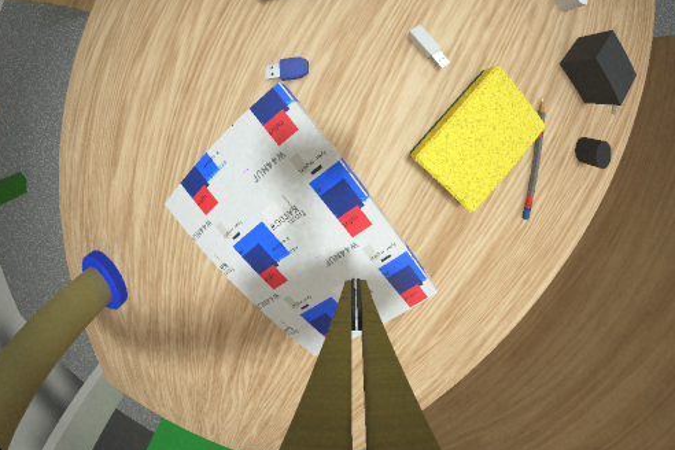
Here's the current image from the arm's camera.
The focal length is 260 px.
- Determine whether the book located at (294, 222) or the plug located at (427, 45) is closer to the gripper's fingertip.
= book
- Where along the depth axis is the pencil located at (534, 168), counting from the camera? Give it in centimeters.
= 19.3
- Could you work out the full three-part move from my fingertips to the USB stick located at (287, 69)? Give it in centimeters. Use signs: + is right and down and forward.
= (-4.9, -13.6, 7.1)
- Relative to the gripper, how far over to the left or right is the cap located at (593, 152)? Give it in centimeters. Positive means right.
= 21.8
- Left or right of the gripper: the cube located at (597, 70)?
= right
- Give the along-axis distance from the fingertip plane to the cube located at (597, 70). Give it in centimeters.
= 3.3
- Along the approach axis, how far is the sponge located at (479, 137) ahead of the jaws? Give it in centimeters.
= 5.0
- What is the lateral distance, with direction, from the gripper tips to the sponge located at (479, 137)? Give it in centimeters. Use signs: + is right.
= 8.9
